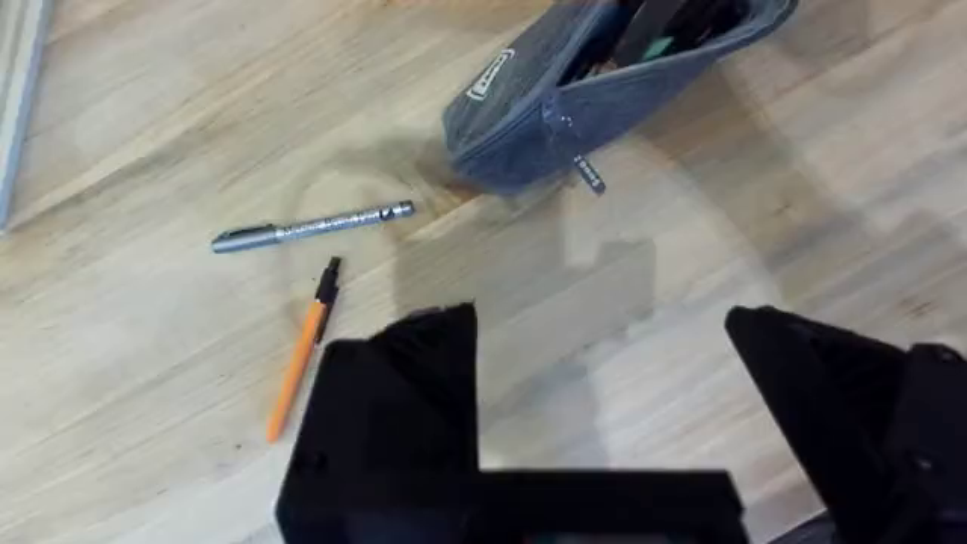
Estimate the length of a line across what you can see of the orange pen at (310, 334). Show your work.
Actual size: about 14.6 cm
Edges: (271, 442), (339, 258)
Size in the image = sqrt((339 - 271)^2 + (442 - 258)^2) = 196 px
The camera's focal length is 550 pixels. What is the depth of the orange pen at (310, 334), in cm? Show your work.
Depth = focal length * actual size / size in the image = 550 * 14.6 / 196 = 41.0 cm
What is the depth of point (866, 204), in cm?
41.9
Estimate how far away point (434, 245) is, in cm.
40.2
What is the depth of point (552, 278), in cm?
41.1
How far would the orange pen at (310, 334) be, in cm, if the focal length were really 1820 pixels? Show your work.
Depth = focal length * actual size / size in the image = 1820 * 14.6 / 196 = 135.6 cm
